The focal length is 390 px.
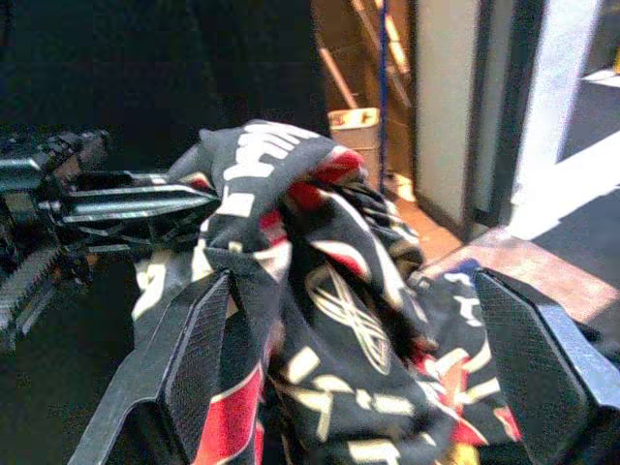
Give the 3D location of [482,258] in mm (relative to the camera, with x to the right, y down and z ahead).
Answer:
(476, 75, 1077)

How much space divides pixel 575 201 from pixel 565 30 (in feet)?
1.70

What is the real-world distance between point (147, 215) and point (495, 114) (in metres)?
0.99

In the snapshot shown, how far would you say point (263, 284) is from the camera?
12.5cm

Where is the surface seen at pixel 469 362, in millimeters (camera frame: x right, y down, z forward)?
(112, 93, 276)

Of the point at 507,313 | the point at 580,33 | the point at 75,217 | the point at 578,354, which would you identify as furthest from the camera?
the point at 580,33

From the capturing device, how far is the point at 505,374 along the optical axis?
0.10 m

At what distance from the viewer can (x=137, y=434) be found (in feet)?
0.22

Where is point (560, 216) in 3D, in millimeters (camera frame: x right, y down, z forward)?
(735, -42, 1147)

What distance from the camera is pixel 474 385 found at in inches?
10.36

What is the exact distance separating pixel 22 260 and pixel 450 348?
26.4 centimetres

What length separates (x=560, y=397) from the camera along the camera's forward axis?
0.238ft

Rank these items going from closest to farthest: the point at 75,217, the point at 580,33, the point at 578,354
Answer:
the point at 578,354 < the point at 75,217 < the point at 580,33

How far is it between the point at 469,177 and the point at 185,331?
1085mm

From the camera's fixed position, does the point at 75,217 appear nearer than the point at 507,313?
No

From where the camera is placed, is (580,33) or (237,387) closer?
(237,387)

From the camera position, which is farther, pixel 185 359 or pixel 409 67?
pixel 409 67

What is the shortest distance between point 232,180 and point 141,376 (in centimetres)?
7.9

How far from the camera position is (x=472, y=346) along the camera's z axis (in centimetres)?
28.7

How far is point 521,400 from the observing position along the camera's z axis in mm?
87

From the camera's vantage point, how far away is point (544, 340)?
0.260ft

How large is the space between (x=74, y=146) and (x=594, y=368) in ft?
0.65

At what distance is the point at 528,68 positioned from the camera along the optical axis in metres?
0.90
